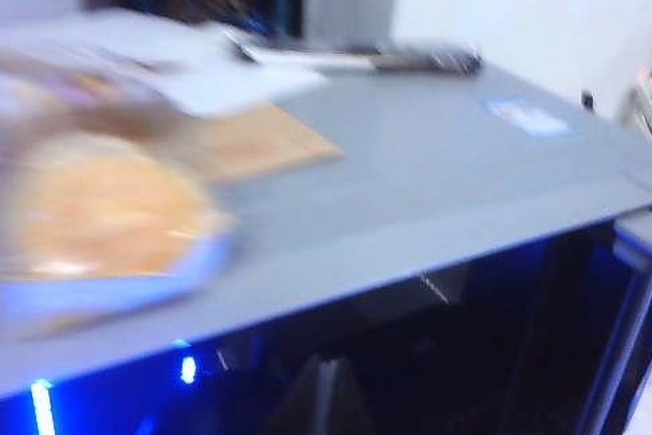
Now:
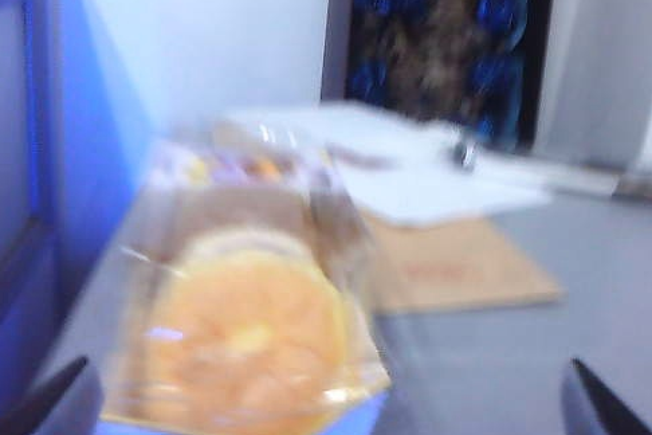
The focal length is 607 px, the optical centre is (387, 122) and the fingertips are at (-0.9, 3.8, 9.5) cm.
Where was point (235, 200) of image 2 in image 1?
[66, 114]
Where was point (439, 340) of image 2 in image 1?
[252, 196]
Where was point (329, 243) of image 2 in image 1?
[153, 140]
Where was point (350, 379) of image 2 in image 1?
[198, 228]
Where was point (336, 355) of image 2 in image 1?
[181, 215]
